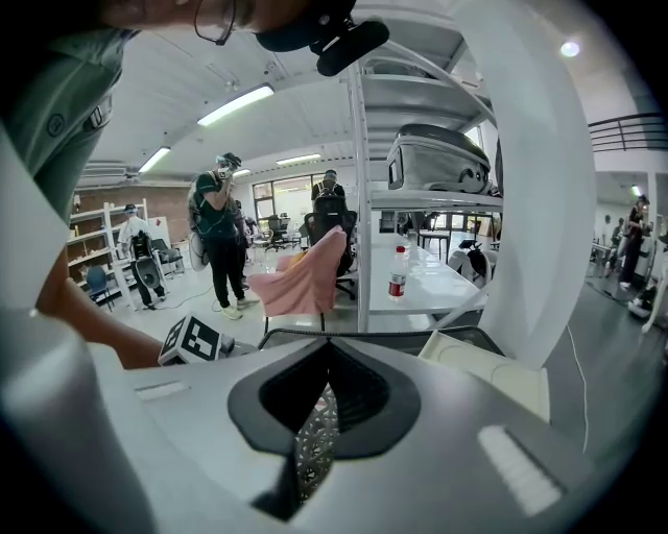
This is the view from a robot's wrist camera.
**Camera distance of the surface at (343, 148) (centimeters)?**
Measured from the camera, the surface at (343, 148) is 356.5 centimeters away.

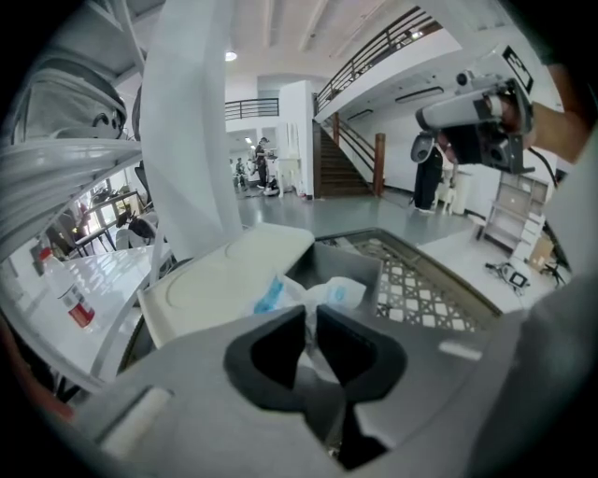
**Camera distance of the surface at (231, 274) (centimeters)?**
Measured from the camera, the surface at (231, 274) is 15.8 centimeters away.

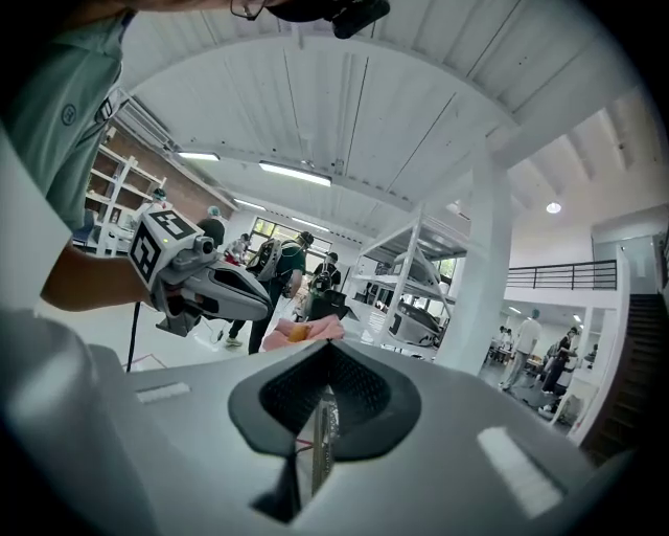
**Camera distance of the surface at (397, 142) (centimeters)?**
Measured from the camera, the surface at (397, 142) is 145.7 centimeters away.

